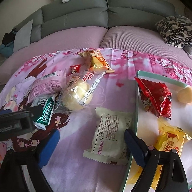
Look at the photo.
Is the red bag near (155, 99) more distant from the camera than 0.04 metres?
Yes.

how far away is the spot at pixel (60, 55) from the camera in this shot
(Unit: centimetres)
29.8 centimetres.

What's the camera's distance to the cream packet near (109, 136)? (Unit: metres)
0.111 metres.

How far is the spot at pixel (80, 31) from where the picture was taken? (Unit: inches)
20.9 inches.

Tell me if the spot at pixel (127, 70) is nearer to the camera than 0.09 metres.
No.

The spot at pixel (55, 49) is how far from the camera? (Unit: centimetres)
39.2 centimetres.

